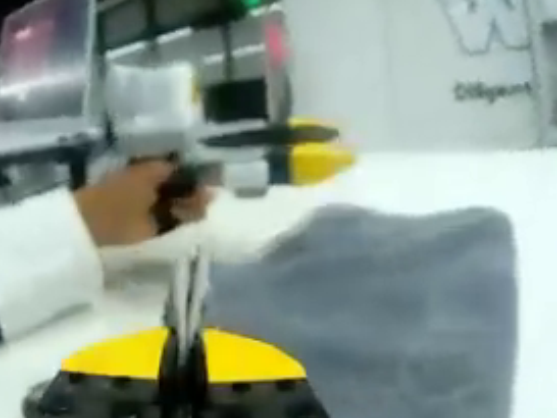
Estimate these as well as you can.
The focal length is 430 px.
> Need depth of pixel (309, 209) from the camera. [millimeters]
Around 625mm.
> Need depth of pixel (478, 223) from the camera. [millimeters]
Around 331mm.
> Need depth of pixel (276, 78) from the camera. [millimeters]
Around 2857mm.
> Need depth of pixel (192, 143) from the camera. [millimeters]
Around 333mm.
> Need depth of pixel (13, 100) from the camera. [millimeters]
Around 671mm.
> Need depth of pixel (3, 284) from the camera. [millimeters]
Around 227mm.
